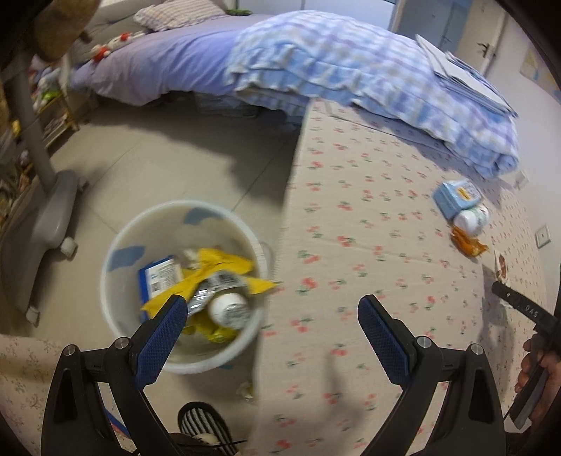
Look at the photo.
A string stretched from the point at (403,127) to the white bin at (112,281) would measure 21.1 inches.
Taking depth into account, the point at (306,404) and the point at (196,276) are 6.7 inches apart.
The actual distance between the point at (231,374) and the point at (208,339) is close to 8.7 inches.
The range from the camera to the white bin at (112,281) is 7.4 inches.
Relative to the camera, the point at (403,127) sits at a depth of 13.2 inches.
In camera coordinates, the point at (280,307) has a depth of 7.2 inches.
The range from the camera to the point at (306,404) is 5.5 inches.
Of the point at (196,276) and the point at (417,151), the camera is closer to the point at (196,276).
